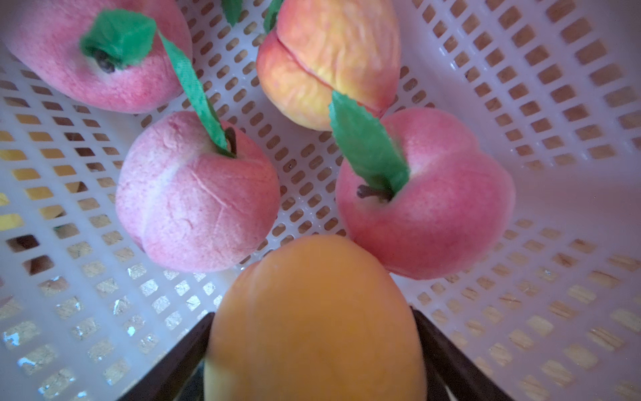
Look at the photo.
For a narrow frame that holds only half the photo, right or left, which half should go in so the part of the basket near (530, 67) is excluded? Left.
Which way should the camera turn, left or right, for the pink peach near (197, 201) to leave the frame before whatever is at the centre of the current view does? Right.
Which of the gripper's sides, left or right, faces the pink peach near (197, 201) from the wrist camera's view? Left.
